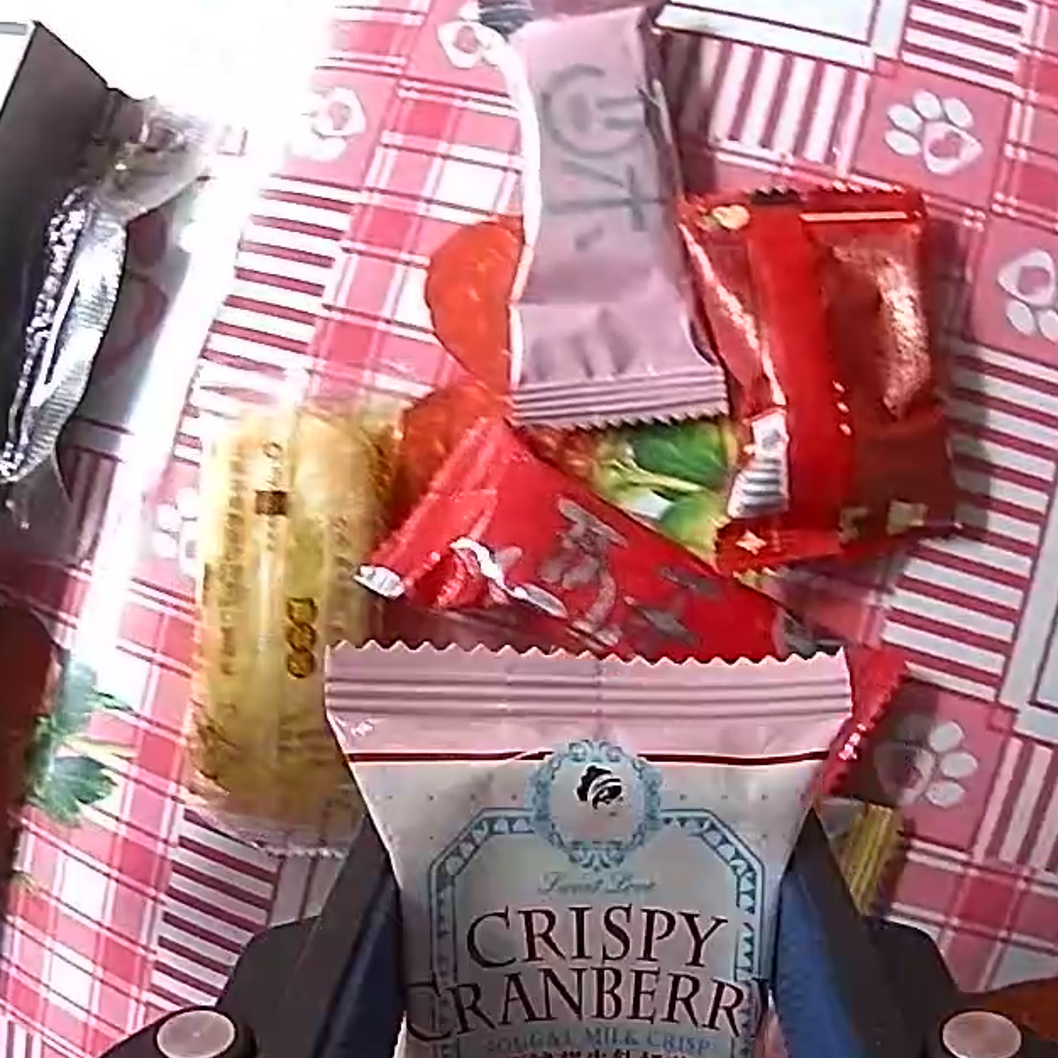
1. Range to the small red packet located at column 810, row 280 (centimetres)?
20.5 centimetres.
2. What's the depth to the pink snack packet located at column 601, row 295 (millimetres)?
219 millimetres.
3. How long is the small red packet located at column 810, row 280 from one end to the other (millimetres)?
77 millimetres.
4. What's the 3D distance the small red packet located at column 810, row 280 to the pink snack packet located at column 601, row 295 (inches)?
1.8 inches.
